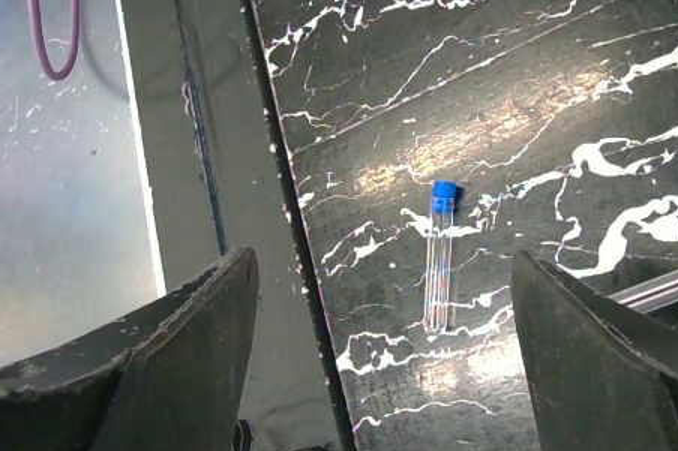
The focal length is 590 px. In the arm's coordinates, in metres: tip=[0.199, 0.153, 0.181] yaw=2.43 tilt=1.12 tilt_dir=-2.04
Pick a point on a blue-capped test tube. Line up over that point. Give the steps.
Blue-capped test tube: at (446, 191)
Spot straight below the gripper: (542, 279)
Offset right in the picture ≈ -0.048 m
Offset up in the picture ≈ 0.050 m
Picture right, in the arm's axes = (cos(yaw), sin(yaw)) = (cos(2.43), sin(2.43)) = (-0.757, 0.653)
Picture up, in the arm's axes = (-sin(yaw), cos(yaw)) = (-0.653, -0.757)
Move = offset right × picture right + offset up × picture up = -0.048 × (-0.757, 0.653) + 0.050 × (-0.653, -0.757) = (0.004, -0.069) m
Target = tip + move = (0.199, 0.153) + (0.004, -0.069) = (0.203, 0.084) m
Distance to move = √(0.004² + (-0.069)²) = 0.069 m
Lined up before the move (within 0.02 m)? 0.069 ≥ 0.02, so no
